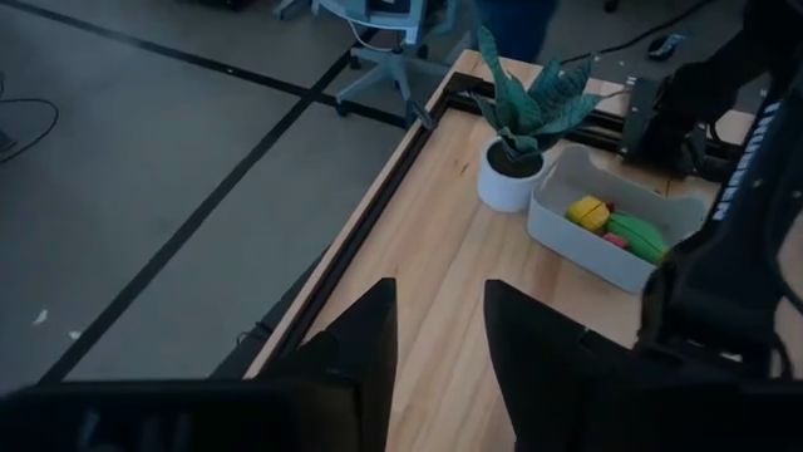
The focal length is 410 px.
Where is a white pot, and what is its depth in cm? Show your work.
Position in the image: (503, 190)
Endpoints: (481, 165), (530, 192)
Span in the image = sqrt((530 - 481)^2 + (192 - 165)^2) = 56 px
Physical span: about 8.2 cm
Depth = focal length * physical span / span in the image = 410 * 8.2 / 56 = 60.0 cm
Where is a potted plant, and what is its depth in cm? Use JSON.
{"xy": [531, 114], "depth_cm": 49.6}
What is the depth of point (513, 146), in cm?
55.2
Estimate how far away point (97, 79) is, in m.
2.40
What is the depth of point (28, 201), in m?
1.86
